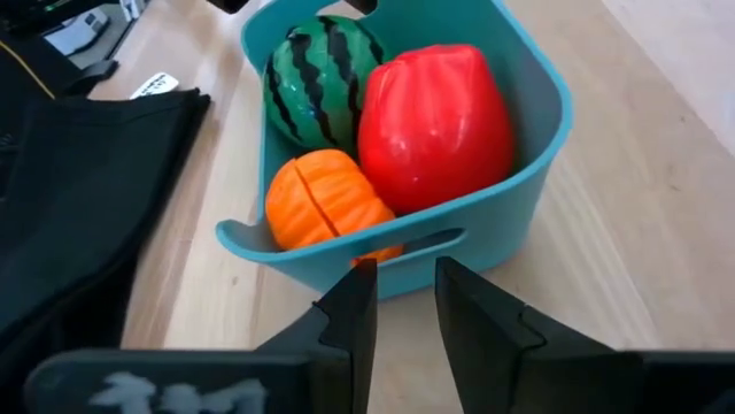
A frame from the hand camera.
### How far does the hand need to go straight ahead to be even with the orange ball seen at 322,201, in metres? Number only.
0.015

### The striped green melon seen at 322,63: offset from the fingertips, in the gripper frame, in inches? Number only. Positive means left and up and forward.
1.2, 2.3, 2.5

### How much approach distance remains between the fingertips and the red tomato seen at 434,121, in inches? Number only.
0.8

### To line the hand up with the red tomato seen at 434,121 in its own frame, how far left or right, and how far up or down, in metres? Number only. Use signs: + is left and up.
-0.010, 0.040

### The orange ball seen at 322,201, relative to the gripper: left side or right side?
left

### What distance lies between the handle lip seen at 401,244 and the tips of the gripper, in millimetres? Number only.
10

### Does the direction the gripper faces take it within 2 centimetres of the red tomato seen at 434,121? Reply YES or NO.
NO.

